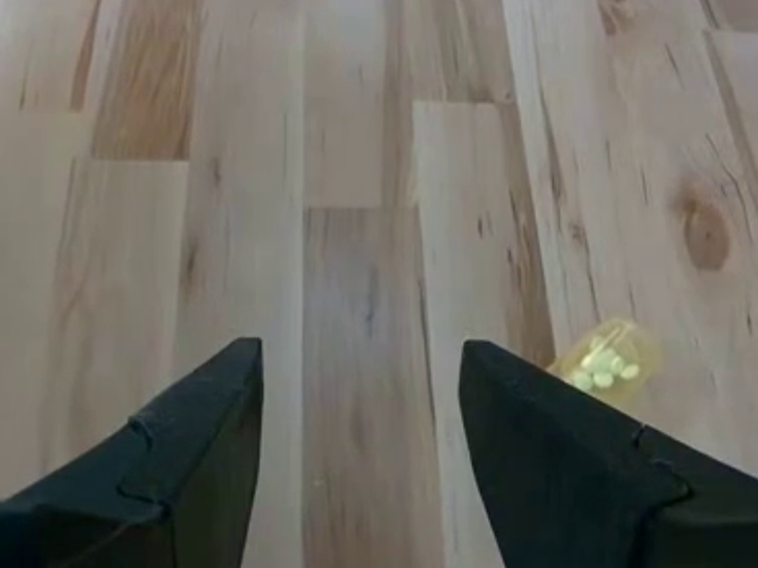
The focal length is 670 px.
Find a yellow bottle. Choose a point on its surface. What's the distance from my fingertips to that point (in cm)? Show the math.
Where the fingertips would meet: pixel (375, 373), depth ≈ 11.0 cm
Yellow bottle: pixel (602, 359), depth ≈ 22.7 cm
Forward = object depth - fingertip depth = 22.7 - 11.0 = 11.7 cm
Right of the fingertips ≈ 8.9 cm
Down from the fingertips ≈ 1.6 cm
Straight-line distance = √(forward² + right² + down²) = √(11.7² + 8.9² + 1.6²) = 14.8 cm
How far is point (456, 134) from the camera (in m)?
0.264
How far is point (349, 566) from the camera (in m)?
0.201
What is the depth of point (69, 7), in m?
0.282
